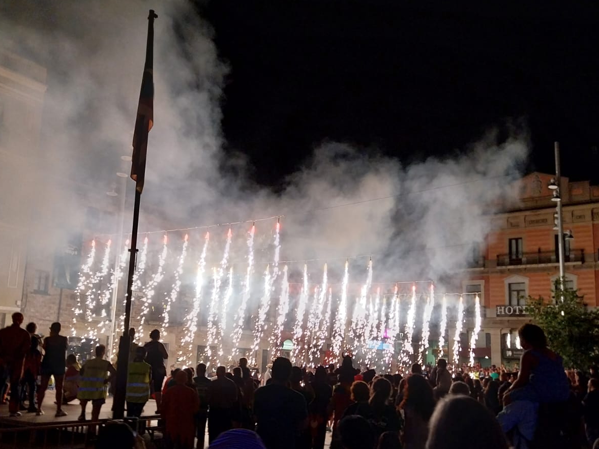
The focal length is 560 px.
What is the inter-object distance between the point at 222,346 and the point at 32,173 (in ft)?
52.4

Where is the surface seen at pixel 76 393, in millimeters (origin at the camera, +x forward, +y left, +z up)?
(12846, 5250, -3966)

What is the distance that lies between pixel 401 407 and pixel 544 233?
3126 cm

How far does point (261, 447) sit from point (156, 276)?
2856cm

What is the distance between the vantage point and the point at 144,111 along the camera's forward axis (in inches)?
352

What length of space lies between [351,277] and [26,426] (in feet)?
104

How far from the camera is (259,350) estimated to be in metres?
37.4

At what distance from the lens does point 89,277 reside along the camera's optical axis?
25.5m

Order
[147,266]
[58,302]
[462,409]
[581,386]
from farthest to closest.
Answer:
[147,266] → [58,302] → [581,386] → [462,409]

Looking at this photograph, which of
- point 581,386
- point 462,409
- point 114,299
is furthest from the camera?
point 114,299

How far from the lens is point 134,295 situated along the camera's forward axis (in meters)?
28.2

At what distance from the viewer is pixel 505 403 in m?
4.39

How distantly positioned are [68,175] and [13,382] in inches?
616

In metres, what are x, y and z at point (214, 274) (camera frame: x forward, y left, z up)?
(29.21, 4.47, -2.62)

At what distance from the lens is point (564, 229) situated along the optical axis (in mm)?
33078

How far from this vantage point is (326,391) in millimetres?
8901

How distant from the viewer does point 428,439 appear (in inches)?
81.7

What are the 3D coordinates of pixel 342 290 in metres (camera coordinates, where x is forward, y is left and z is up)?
(38.72, -2.92, -4.52)

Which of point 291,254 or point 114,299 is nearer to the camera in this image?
point 114,299

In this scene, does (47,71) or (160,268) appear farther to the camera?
(160,268)

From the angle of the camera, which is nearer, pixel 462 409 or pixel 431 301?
pixel 462 409

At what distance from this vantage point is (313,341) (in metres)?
39.7

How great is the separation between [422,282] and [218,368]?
29.2 m
